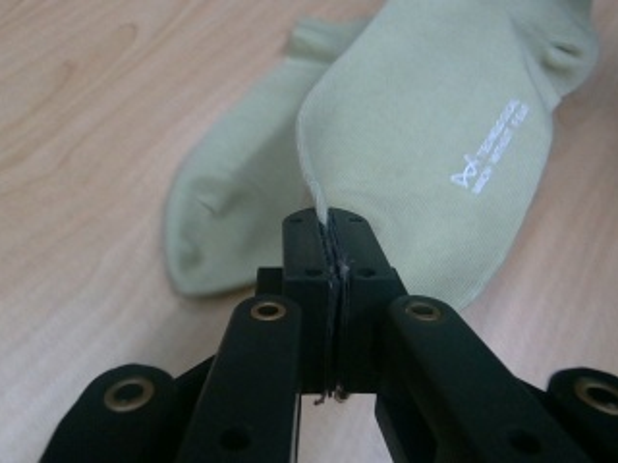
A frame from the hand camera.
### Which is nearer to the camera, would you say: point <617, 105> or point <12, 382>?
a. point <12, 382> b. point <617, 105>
a.

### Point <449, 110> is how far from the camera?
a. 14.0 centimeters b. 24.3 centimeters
a.

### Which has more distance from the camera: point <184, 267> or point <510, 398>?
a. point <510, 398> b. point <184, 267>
b.

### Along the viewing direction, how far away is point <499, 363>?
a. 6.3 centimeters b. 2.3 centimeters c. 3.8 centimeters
a.

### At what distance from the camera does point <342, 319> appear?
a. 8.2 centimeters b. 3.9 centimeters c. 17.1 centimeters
a.

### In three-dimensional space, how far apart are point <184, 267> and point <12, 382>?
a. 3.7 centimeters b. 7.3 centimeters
b.

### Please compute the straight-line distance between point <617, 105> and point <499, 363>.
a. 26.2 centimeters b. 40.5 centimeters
a.

